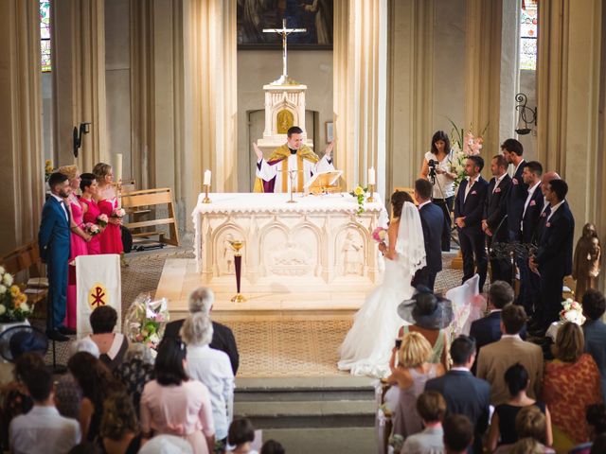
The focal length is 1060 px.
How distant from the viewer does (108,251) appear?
441 inches

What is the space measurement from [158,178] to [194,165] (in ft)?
11.5

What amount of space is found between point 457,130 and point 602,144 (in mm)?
6180

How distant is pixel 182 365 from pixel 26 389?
2.72 ft

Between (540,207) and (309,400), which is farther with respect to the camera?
(540,207)

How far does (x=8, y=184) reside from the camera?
36.5ft

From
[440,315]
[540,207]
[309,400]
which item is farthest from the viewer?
[540,207]

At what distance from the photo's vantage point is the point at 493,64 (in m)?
14.4

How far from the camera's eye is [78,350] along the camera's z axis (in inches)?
233

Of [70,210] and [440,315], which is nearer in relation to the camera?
[440,315]

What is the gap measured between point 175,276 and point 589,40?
16.3ft

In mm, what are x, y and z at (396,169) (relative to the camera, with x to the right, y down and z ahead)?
(1452, -892, 16547)

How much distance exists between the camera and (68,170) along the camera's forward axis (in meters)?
9.78

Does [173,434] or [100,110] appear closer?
[173,434]

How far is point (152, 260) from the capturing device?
13.7m

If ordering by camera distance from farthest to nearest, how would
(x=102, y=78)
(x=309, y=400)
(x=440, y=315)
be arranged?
(x=102, y=78) > (x=309, y=400) > (x=440, y=315)

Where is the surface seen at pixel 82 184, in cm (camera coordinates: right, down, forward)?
(-217, -41, 1046)

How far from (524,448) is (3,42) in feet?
26.2

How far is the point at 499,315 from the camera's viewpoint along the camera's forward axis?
680 centimetres

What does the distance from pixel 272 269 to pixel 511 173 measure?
5886mm

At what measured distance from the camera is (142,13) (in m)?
15.9

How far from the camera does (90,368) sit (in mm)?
5625

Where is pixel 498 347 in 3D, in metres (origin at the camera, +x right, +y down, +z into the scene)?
(1.15, 0.71, 6.23)
